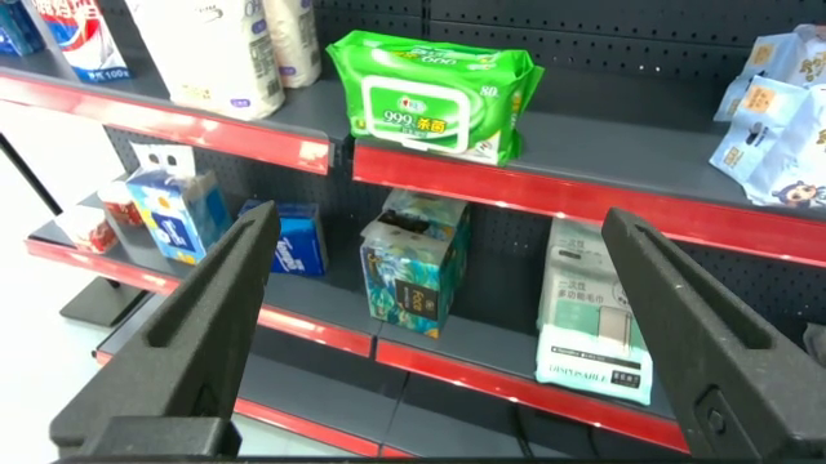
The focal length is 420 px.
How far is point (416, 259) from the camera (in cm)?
69.6
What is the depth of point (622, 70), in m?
0.627
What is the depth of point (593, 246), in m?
0.788
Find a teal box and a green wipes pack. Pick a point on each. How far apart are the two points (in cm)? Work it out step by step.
Teal box: pixel (413, 258), depth ≈ 69.9 cm
Green wipes pack: pixel (433, 96), depth ≈ 43.3 cm
Difference across the image ≈ 18.0 cm
Depth difference = 69.9 - 43.3 = 26.6 cm
Straight-line distance = √(difference across the image² + depth difference²) = √(18.0² + 26.6²) = 32.1 cm
